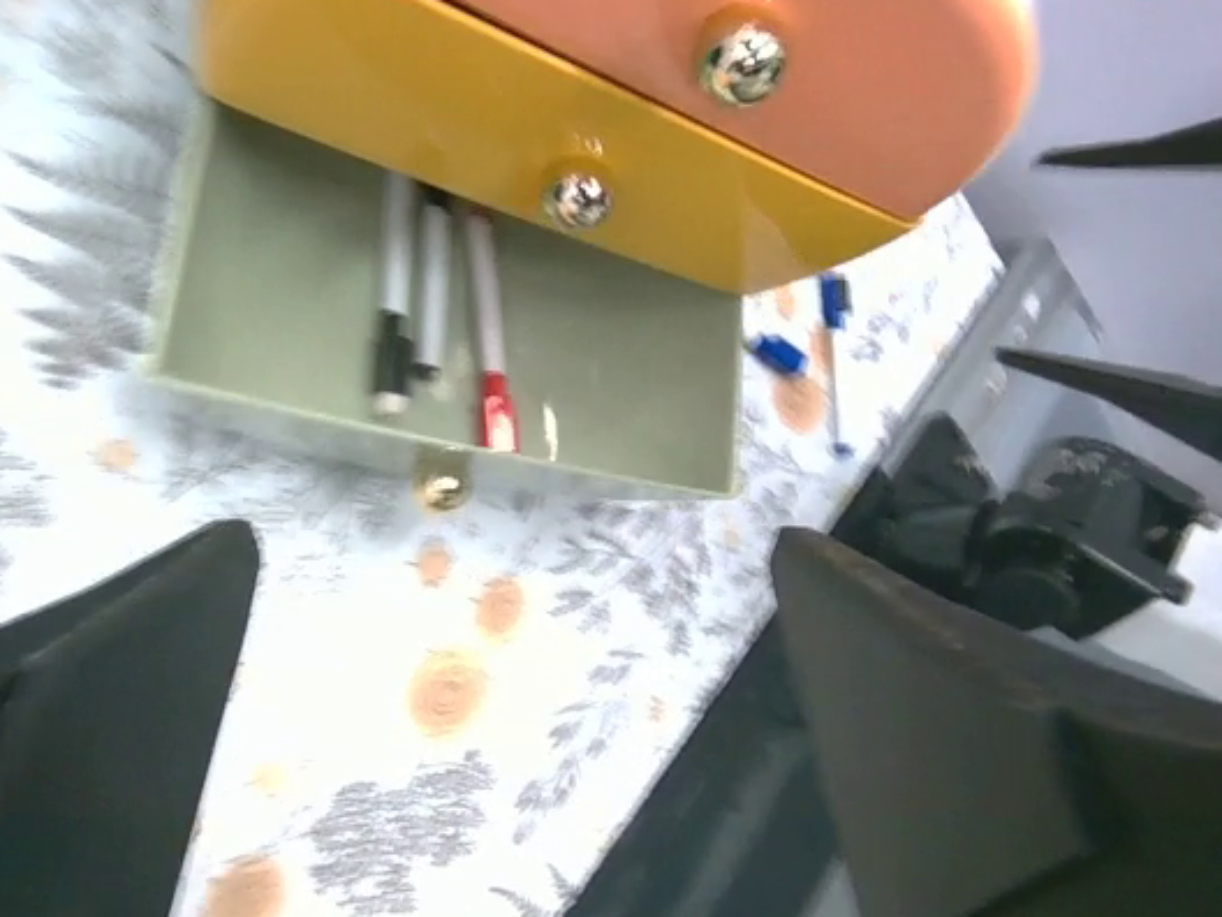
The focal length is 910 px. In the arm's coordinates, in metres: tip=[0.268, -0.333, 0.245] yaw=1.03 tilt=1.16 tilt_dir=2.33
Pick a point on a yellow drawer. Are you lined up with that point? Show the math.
Yellow drawer: pixel (320, 45)
Going straight down, the gripper lands at: (201, 588)
Gap right in the picture ~ -0.013 m (as if seen from straight overhead; perspective puts the point's pixel right of the landing spot)
Gap up in the picture ~ 0.134 m
Picture right, in the arm's axes = (cos(yaw), sin(yaw)) = (cos(1.03), sin(1.03)) = (0.515, 0.857)
Picture up, in the arm's axes = (-sin(yaw), cos(yaw)) = (-0.857, 0.515)
Move = gap right * picture right + gap up * picture up = -0.013 * (0.515, 0.857) + 0.134 * (-0.857, 0.515) = (-0.122, 0.058) m
Goal = tip + move = (0.268, -0.333) + (-0.122, 0.058) = (0.146, -0.275) m
Distance to move = sqrt((-0.122)**2 + 0.058**2) = 0.135 m
Lined up (within 0.02 m)? 0.135 >= 0.02, so no
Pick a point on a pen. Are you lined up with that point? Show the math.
Pen: pixel (396, 209)
Going straight down, the gripper lands at: (201, 588)
Gap right in the picture ~ 0.056 m
Gap up in the picture ~ 0.150 m
Picture right, in the arm's axes = (cos(yaw), sin(yaw)) = (cos(1.03), sin(1.03)) = (0.515, 0.857)
Picture up, in the arm's axes = (-sin(yaw), cos(yaw)) = (-0.857, 0.515)
Move = gap right * picture right + gap up * picture up = 0.056 * (0.515, 0.857) + 0.150 * (-0.857, 0.515) = (-0.100, 0.125) m
Goal = tip + move = (0.268, -0.333) + (-0.100, 0.125) = (0.168, -0.208) m
Distance to move = sqrt((-0.100)**2 + 0.125**2) = 0.160 m
Lined up (within 0.02 m)? 0.160 >= 0.02, so no
